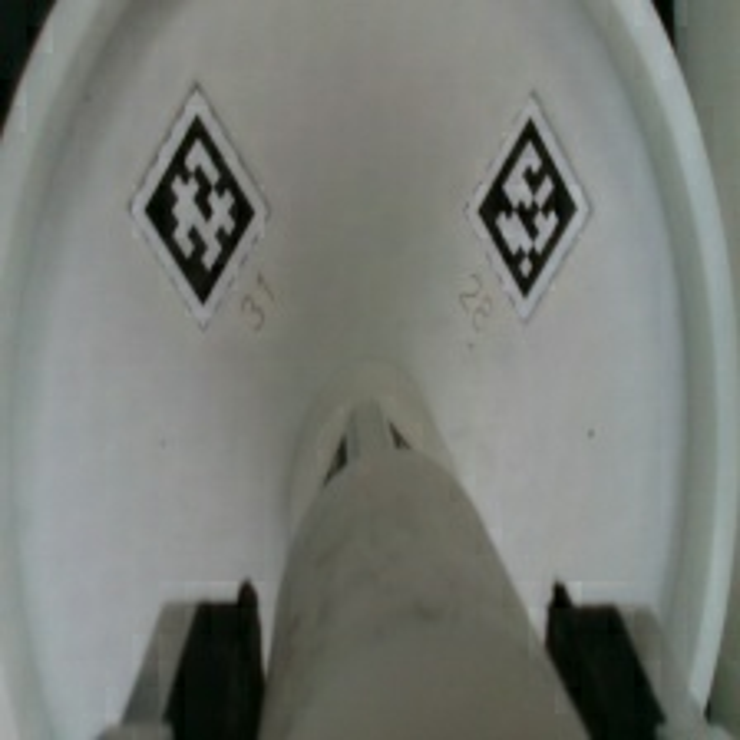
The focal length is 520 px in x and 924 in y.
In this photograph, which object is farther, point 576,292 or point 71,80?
point 576,292

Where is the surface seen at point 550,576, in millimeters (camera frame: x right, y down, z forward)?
(51, 35, 154)

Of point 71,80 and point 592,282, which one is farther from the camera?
point 592,282

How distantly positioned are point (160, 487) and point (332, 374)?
0.161 ft

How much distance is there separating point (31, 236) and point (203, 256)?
4.1 centimetres

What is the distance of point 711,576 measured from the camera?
14.7 cm

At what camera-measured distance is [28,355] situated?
135 mm

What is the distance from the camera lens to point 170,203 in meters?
0.13

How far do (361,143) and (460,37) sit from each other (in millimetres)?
30

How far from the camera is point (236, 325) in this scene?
139 millimetres

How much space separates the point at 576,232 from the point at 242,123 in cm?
9.2

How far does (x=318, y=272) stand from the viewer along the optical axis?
140mm

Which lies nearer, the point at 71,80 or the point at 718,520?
the point at 71,80

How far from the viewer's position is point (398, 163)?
13.9cm

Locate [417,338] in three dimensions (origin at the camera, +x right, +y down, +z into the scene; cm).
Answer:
(1.2, -0.4, 14.4)

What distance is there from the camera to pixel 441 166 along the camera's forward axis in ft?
0.46

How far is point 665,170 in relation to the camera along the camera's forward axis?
0.14m

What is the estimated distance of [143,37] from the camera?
0.425 feet

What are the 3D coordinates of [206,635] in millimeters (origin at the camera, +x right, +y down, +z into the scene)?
(-29, 26, 90)

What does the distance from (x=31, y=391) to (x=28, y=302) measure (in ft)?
0.04

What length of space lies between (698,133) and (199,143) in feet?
0.42
